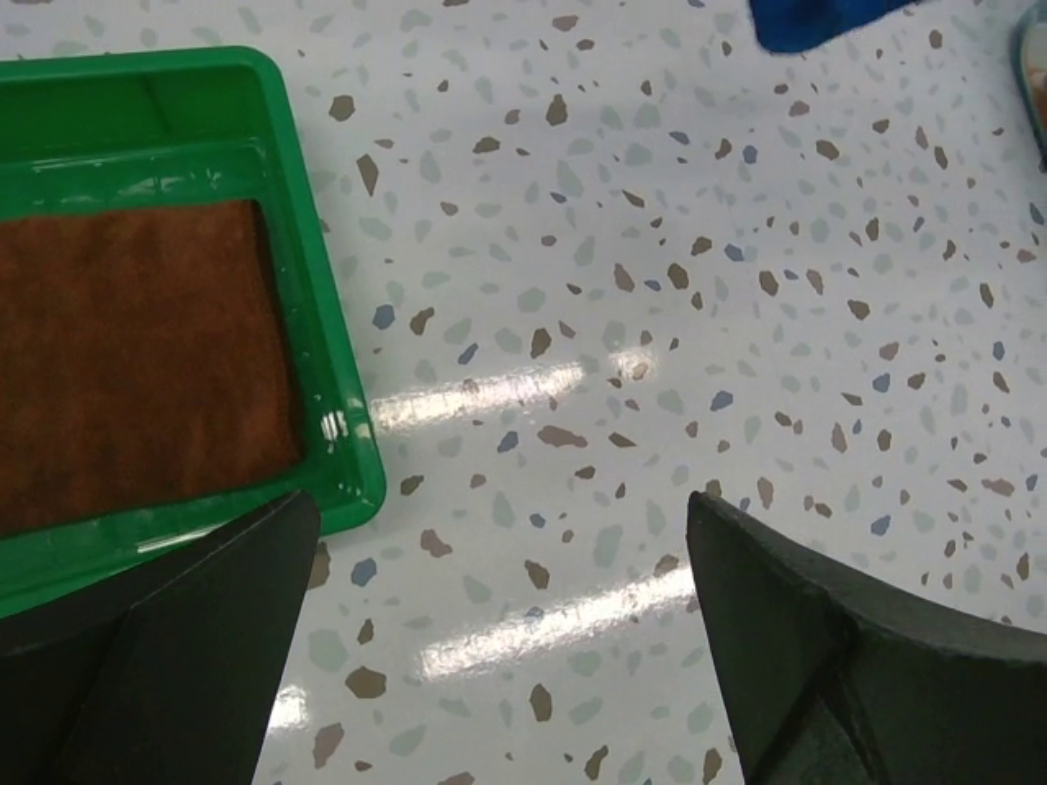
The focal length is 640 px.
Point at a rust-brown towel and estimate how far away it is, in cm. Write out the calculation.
Location: (151, 391)
Edge pixels: (130, 211), (153, 505)
Span in the image = sqrt((153 - 130)**2 + (505 - 211)**2) = 295 px
True span ~ 15.2 cm
Depth = focal length * true span / span in the image = 640 * 15.2 / 295 = 33.0 cm
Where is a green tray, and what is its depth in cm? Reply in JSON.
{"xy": [110, 131], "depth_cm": 33.0}
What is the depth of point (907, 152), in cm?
50.8
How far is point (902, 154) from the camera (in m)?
0.507
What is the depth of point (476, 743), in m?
0.346
